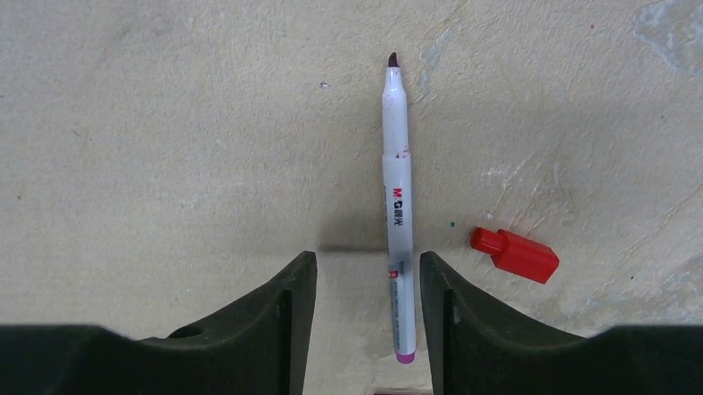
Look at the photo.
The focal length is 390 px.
[request] To crop the stubby red plastic cap seen at 515,254 out of this picture while leaving the uncapped white-barrelled marker pen seen at 397,205 in, which edge, left or right, should the crop come from?
[reply] Right.
[request] If you had to nudge the stubby red plastic cap seen at 515,254 out of the gripper's reach, which direction, right or left, in the camera frame would you nudge it?
[reply] Right.
